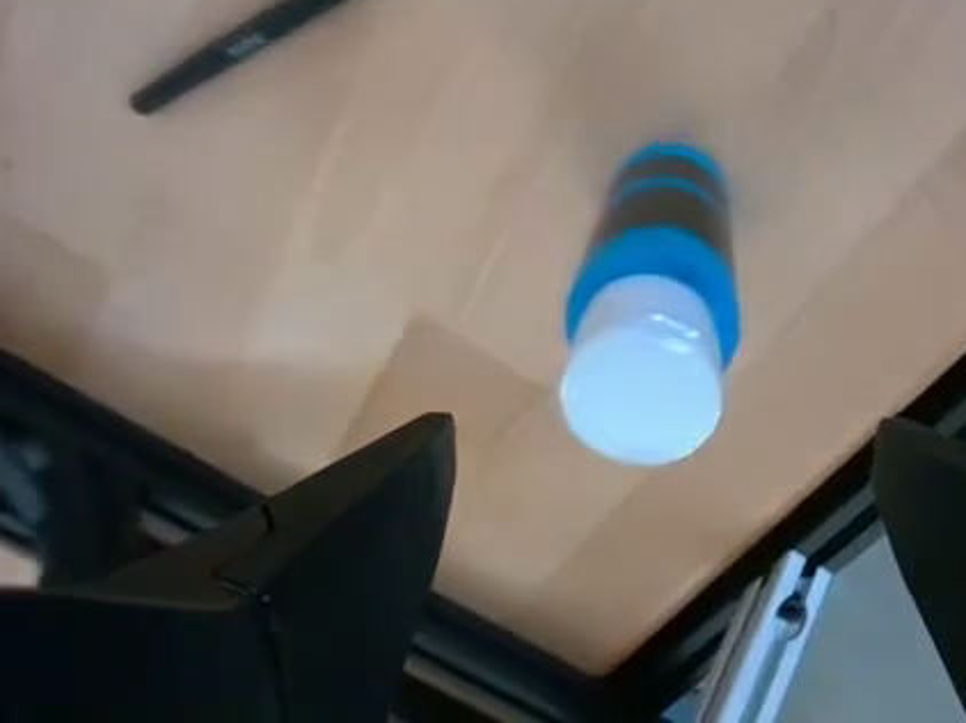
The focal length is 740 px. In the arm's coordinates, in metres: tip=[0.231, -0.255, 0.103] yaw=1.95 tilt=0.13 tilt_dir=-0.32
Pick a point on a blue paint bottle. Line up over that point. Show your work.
Blue paint bottle: pixel (648, 312)
Going straight down, the gripper lands at: (661, 404)
Error right in the image ≈ -0.002 m
Error up in the image ≈ 0.014 m
Image right, in the arm's axes = (cos(yaw), sin(yaw)) = (cos(1.95), sin(1.95)) = (-0.370, 0.929)
Image up, in the arm's axes = (-sin(yaw), cos(yaw)) = (-0.929, -0.370)
Move = error right · image right + error up · image up = -0.002 · (-0.370, 0.929) + 0.014 · (-0.929, -0.370) = (-0.012, -0.007) m
New position = tip + move = (0.231, -0.255) + (-0.012, -0.007) = (0.219, -0.262) m
Length of the move = √((-0.012)² + (-0.007)²) = 0.014 m
Lined up already (within 0.02 m)? 0.014 < 0.02, so yes
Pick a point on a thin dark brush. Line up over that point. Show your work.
Thin dark brush: pixel (314, 3)
Going straight down, the gripper lands at: (661, 404)
Error right in the image ≈ -0.092 m
Error up in the image ≈ 0.056 m
Image right, in the arm's axes = (cos(yaw), sin(yaw)) = (cos(1.95), sin(1.95)) = (-0.370, 0.929)
Image up, in the arm's axes = (-sin(yaw), cos(yaw)) = (-0.929, -0.370)
Move = error right · image right + error up · image up = -0.092 · (-0.370, 0.929) + 0.056 · (-0.929, -0.370) = (-0.018, -0.106) m
New position = tip + move = (0.231, -0.255) + (-0.018, -0.106) = (0.213, -0.361) m
Length of the move = √((-0.018)² + (-0.106)²) = 0.108 m
Lined up already (within 0.02 m)? 0.108 ≥ 0.02, so no
